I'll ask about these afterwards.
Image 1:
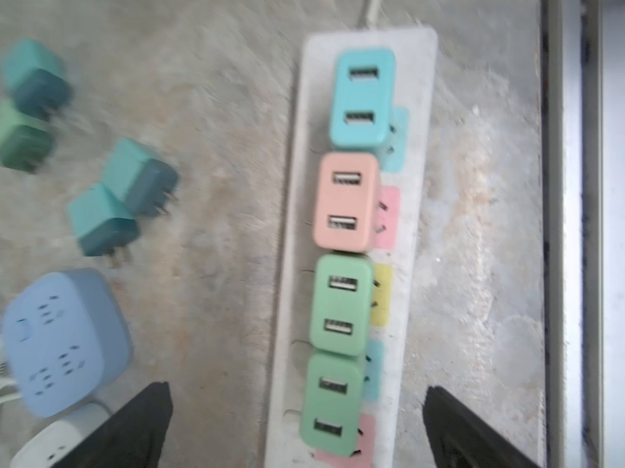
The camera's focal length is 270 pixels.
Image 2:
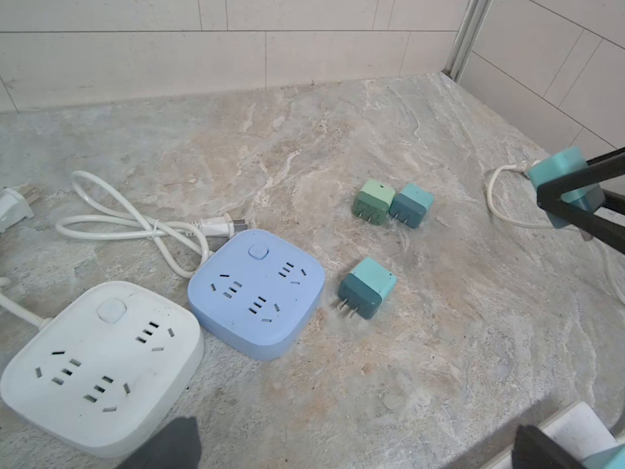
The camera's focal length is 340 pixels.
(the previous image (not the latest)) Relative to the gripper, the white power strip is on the right.
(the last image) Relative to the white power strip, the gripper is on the right.
